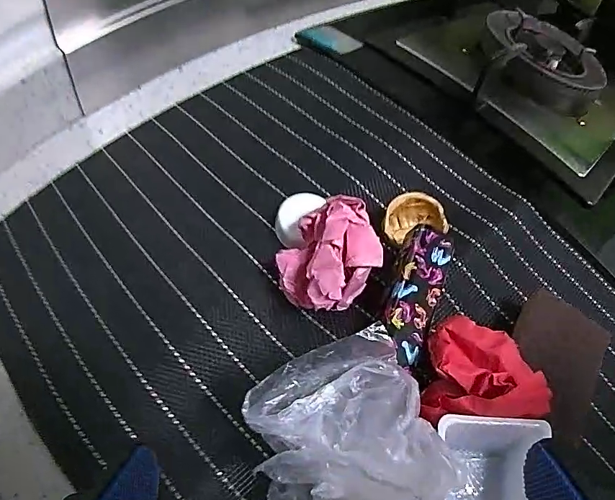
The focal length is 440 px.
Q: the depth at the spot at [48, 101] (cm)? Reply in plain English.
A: The spot at [48, 101] appears at a camera distance of 25.9 cm.
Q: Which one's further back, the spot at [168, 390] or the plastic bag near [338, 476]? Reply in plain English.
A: Between the spot at [168, 390] and the plastic bag near [338, 476], the one lying at greater depth is the spot at [168, 390].
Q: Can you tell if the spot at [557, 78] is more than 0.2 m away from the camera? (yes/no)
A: Yes.
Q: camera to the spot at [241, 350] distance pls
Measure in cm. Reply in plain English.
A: The spot at [241, 350] sits 20.3 cm from the camera.
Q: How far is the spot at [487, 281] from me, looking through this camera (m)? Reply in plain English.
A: The estimated depth of the spot at [487, 281] from the camera is 0.233 m.
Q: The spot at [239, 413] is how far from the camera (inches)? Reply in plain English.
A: Seen from the camera, the spot at [239, 413] lies at a depth of 7.3 in.
